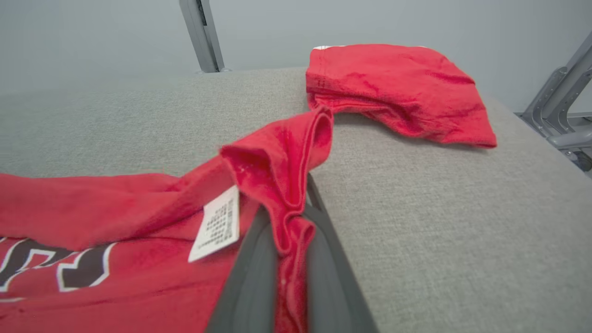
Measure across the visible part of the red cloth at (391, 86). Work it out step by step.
Physical size: about 16.1 cm
Edges: (307, 70), (483, 105)
Size in pixels = sqrt((483 - 307)^2 + (105 - 70)^2) = 179 px
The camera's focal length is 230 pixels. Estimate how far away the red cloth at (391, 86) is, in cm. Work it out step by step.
Depth = focal length * physical size / size in pixels = 230 * 16.1 / 179 = 20.7 cm
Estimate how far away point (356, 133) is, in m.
0.208
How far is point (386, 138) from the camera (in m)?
0.202
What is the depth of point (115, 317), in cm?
10.1
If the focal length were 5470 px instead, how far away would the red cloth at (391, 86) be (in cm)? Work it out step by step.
Depth = focal length * physical size / size in pixels = 5470 * 16.1 / 179 = 492.0 cm
